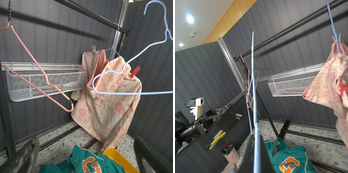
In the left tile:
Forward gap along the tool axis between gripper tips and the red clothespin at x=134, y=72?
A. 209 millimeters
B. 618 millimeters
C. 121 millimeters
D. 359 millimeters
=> D. 359 millimeters
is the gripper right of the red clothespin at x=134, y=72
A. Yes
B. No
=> B. No
